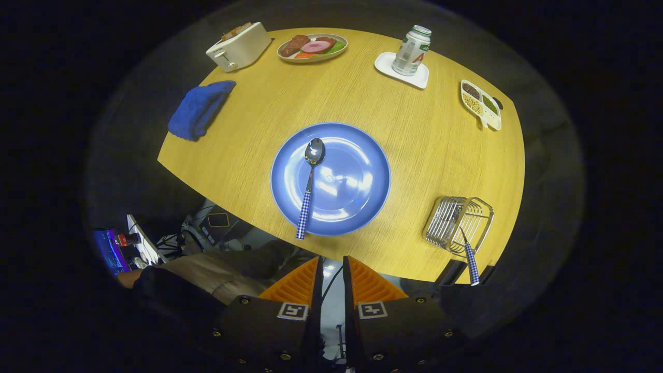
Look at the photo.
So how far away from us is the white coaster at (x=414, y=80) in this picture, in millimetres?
291 mm
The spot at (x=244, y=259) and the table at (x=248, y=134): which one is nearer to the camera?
The table at (x=248, y=134)
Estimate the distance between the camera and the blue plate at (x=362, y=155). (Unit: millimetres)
293 mm
